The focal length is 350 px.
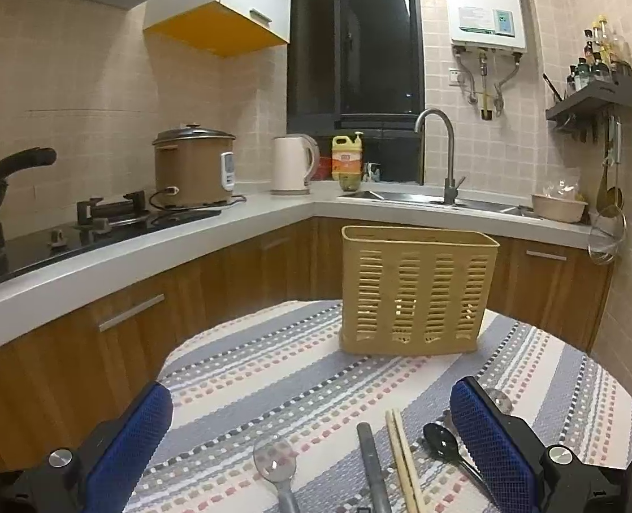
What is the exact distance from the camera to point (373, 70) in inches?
62.64

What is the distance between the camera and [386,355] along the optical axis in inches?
16.50

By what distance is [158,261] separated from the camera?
20.93 inches

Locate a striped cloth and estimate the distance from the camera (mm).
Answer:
(226, 412), 315 mm

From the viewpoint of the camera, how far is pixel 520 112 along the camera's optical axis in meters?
1.320

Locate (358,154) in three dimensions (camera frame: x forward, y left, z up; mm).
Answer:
(1687, -210, 514)

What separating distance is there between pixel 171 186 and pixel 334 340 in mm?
792

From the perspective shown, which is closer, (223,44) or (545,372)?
(545,372)

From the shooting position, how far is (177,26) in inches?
40.81

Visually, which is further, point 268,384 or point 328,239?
point 328,239

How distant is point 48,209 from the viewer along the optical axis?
0.806 m

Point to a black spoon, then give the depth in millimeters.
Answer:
[442, 443], 260 millimeters

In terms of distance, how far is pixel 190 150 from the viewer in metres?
0.973

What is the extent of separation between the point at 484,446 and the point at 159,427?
0.099m

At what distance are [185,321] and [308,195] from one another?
2.737 ft

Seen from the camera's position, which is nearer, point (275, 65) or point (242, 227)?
point (242, 227)

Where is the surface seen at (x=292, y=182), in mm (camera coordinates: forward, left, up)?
(1376, 93, 297)

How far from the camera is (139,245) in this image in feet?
1.708

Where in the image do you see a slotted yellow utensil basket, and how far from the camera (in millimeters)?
(416, 291), 392 millimeters

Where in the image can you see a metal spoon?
(288, 497)

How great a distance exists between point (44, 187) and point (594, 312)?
1789 mm
